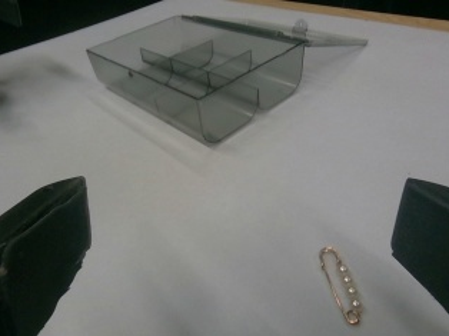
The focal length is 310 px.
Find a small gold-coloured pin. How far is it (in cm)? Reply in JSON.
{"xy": [351, 313], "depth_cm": 14.1}
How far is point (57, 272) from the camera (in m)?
0.07
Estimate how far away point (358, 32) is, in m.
0.38
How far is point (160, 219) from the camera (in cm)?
19.8
